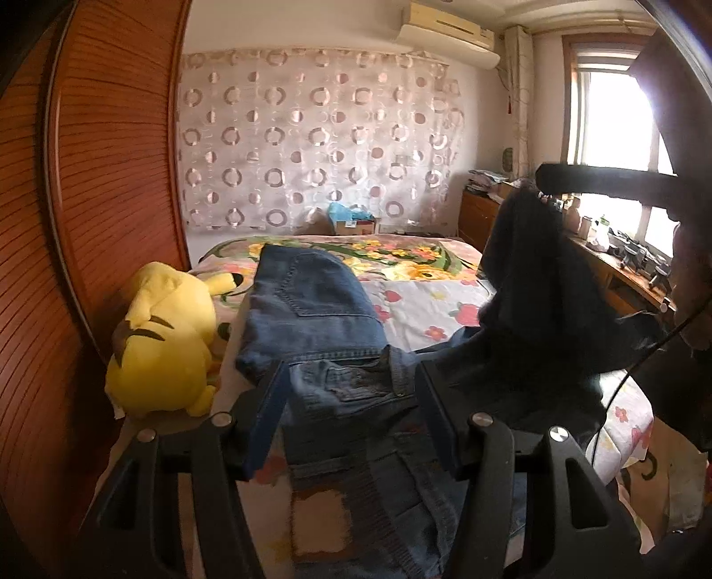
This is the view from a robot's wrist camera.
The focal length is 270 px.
Give a pixel on the bed, and its distance along the optical axis in meters.
=> <427, 307>, 0.46 m
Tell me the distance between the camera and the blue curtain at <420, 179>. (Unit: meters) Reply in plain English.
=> The camera can't see the blue curtain from here.
How far off is the point at <472, 130> from whoever took this picture? (Unit: meters) Reply in plain English.
=> The depth is 1.88 m.
What distance separates the patterned curtain at <310, 152> from the camera? (Unit: meters) Reply in plain English.
=> Its depth is about 1.78 m.
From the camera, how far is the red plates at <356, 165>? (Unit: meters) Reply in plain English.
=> I can't tell, because I don't see any red plates.
